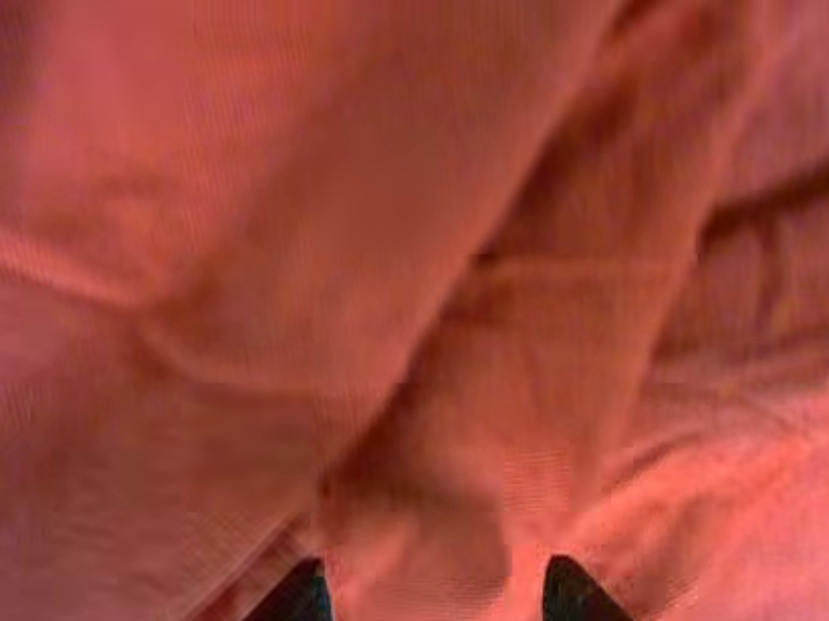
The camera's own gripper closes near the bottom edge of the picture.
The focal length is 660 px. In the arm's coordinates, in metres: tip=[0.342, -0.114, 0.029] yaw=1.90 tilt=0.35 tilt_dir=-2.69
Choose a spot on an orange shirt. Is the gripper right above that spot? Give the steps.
Orange shirt: pixel (398, 299)
Where the gripper would land: (440, 544)
Offset right in the picture: about -0.008 m
Offset up in the picture: about 0.042 m
Picture right, in the arm's axes = (cos(yaw), sin(yaw)) = (cos(1.90), sin(1.90)) = (-0.323, 0.946)
Picture up, in the arm's axes = (-sin(yaw), cos(yaw)) = (-0.946, -0.323)
Move = offset right * picture right + offset up * picture up = -0.008 * (-0.323, 0.946) + 0.042 * (-0.946, -0.323) = (-0.037, -0.021) m
New position = tip + move = (0.342, -0.114) + (-0.037, -0.021) = (0.305, -0.135) m
Distance to move = sqrt((-0.037)^2 + (-0.021)^2) = 0.043 m
Lined up (within 0.02 m)? 0.043 >= 0.02, so no
